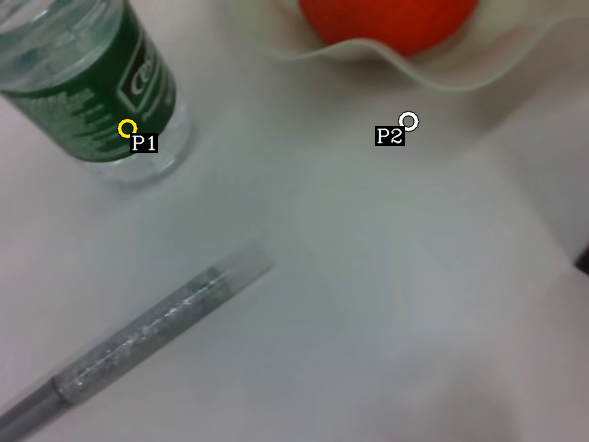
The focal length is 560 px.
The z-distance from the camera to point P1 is 218mm.
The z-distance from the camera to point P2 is 253mm.
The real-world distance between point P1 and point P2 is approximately 122mm.
